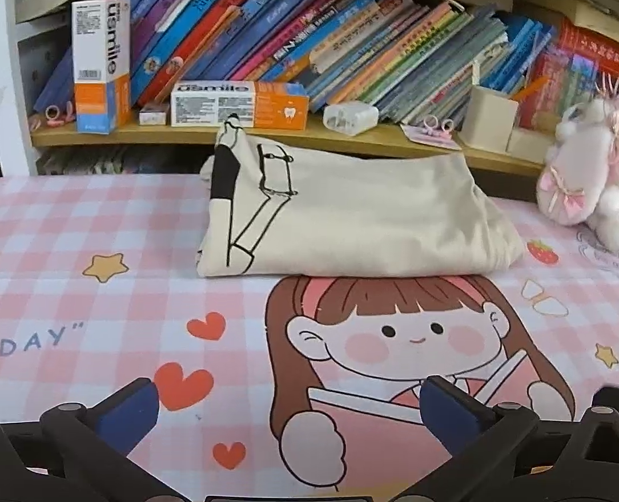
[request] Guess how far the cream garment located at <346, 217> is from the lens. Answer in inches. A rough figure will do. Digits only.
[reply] 12
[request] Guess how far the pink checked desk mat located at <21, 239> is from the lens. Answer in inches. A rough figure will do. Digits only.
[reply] 12
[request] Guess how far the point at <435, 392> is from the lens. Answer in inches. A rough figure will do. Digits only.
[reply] 5
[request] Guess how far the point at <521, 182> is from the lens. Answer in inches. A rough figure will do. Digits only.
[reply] 20
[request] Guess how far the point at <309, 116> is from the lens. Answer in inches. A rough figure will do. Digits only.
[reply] 19
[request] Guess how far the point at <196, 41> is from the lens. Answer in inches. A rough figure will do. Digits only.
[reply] 17
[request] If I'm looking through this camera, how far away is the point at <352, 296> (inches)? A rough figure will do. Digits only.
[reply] 12
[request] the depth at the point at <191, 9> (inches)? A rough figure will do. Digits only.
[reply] 16
